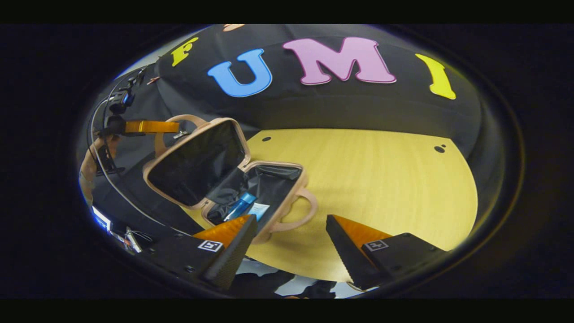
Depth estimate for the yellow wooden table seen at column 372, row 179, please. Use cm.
35.4
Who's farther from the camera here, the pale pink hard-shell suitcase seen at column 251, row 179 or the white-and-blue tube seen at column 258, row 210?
pale pink hard-shell suitcase
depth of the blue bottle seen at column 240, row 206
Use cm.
39.7
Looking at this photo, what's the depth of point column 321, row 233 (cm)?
28.1
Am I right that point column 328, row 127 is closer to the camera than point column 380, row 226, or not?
no
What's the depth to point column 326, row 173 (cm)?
43.2
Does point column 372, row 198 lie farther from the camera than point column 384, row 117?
no
